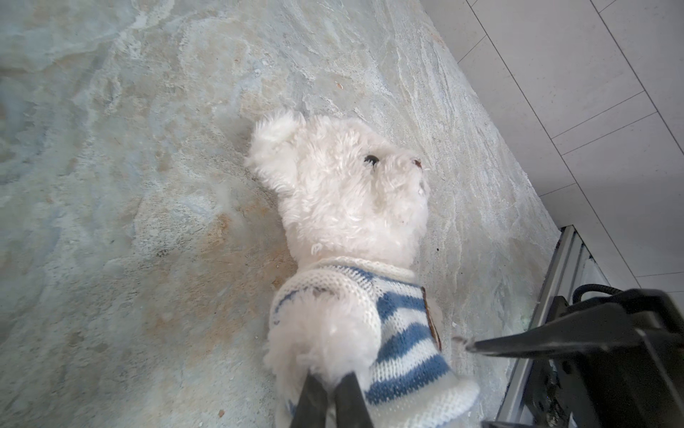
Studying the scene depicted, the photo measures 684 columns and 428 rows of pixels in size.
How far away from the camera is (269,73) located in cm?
25.5

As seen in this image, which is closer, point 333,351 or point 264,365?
point 333,351

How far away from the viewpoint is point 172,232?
17.4cm

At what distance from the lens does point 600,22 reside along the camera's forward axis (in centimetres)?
38.6

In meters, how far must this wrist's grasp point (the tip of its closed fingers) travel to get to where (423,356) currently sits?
0.055

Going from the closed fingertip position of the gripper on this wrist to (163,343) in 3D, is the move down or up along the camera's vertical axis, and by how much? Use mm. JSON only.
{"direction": "down", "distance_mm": 19}

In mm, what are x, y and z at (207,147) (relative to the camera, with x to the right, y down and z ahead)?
(-104, -63, 202)

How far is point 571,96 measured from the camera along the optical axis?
44.2 centimetres

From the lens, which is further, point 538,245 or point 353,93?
point 538,245

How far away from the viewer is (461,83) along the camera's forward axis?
18.41 inches

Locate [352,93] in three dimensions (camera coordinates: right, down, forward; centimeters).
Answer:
(2.9, -16.2, 30.9)

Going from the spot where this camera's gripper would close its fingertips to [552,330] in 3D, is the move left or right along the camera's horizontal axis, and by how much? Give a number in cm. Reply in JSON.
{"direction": "right", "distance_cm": 13.0}

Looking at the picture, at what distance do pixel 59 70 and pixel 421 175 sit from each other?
26.2 cm

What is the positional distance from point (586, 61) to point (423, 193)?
1.716 feet

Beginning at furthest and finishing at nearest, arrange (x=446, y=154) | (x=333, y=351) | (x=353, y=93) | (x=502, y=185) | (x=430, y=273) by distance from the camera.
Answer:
(x=502, y=185)
(x=446, y=154)
(x=353, y=93)
(x=430, y=273)
(x=333, y=351)

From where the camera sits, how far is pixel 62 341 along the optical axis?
134 mm

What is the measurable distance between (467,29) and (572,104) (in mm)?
245

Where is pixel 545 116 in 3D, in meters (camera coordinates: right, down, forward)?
(0.430, -0.207, 0.476)

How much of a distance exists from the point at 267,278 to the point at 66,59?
209 millimetres

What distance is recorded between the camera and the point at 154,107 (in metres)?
0.192

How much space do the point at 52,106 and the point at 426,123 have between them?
40.3 cm

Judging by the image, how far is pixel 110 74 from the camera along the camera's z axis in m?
0.184

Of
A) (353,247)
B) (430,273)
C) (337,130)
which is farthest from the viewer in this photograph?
(430,273)

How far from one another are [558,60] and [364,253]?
1.880 ft

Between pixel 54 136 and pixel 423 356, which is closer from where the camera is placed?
pixel 423 356

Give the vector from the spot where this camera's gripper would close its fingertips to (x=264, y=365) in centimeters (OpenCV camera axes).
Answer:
(-4.8, 4.4, 8.3)

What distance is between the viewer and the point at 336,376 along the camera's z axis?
77 millimetres
